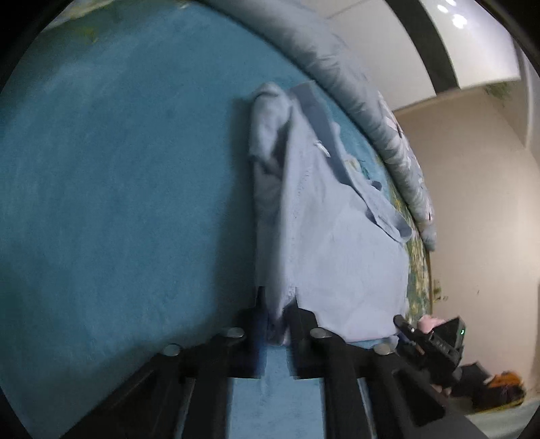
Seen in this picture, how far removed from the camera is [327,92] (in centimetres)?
31.5

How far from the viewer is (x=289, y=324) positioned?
0.094 meters

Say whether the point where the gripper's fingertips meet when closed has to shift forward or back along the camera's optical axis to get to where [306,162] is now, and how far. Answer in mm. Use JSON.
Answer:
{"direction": "forward", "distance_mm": 39}

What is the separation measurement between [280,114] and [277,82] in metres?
0.107

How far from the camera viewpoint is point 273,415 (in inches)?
4.32

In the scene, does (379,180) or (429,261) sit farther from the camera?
(429,261)

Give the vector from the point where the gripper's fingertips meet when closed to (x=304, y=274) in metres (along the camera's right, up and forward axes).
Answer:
(0.023, 0.008, 0.019)

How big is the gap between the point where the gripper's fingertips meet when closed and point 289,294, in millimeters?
20

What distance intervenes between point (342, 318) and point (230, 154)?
0.168 m

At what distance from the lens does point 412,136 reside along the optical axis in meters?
2.269

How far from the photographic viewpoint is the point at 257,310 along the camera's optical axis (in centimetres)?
10.1

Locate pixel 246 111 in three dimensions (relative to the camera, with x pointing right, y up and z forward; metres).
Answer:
(-0.024, 0.110, 0.156)

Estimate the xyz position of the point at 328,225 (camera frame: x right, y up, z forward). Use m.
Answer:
(0.050, 0.011, 0.185)

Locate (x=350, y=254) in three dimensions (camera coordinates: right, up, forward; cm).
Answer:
(8.0, -1.8, 20.5)

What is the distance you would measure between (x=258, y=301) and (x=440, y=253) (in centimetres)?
241.2

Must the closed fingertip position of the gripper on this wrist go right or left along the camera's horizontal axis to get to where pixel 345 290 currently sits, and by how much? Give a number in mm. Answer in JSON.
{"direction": "right", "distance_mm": 69}

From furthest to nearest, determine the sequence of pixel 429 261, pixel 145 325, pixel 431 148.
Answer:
pixel 431 148 → pixel 429 261 → pixel 145 325

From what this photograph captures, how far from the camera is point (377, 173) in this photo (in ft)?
1.306

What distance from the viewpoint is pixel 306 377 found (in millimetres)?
68

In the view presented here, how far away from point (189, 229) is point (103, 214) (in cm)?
4.8

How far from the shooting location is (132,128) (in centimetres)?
8.7

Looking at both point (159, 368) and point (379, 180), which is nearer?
point (159, 368)

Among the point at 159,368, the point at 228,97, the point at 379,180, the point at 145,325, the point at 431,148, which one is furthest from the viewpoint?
the point at 431,148

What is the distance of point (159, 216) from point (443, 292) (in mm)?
2398

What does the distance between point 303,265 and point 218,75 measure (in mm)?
183

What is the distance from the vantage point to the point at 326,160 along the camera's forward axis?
20.9 centimetres
